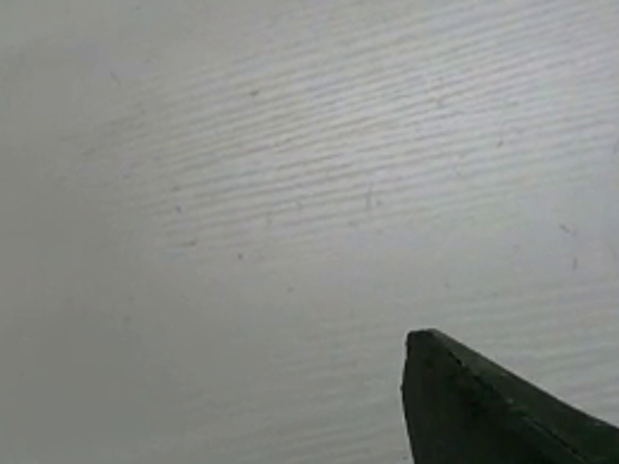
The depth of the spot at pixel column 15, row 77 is 37.1 centimetres.
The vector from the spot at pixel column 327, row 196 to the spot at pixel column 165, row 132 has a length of 6.8 centimetres.
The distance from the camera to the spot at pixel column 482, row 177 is 35.5 centimetres.
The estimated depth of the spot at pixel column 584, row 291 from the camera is 34.5 centimetres.
